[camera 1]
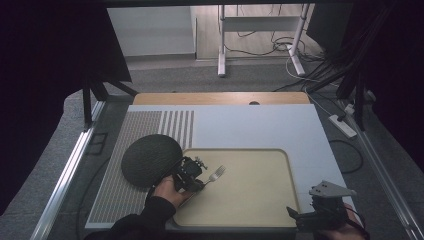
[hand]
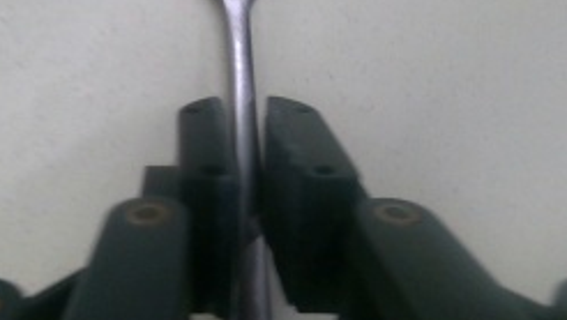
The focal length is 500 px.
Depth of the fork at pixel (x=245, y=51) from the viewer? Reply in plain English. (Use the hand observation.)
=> That's 10.8 cm.
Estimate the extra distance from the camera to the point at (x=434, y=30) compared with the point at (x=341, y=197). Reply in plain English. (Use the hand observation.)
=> 4.2 cm.
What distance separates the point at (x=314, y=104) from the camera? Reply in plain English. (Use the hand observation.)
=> Looks like 11.5 cm.
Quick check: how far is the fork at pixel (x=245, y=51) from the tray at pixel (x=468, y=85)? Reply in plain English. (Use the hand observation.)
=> Around 5.4 cm, point to point.
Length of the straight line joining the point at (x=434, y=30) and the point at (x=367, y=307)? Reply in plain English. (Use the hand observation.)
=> Looks like 7.6 cm.
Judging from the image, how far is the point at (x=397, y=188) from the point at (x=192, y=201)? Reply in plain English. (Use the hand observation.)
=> I get 5.5 cm.
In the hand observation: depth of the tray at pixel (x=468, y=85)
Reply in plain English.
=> It's 12.6 cm away.
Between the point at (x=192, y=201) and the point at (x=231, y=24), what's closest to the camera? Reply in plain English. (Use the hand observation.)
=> The point at (x=192, y=201) is nearer the lens.
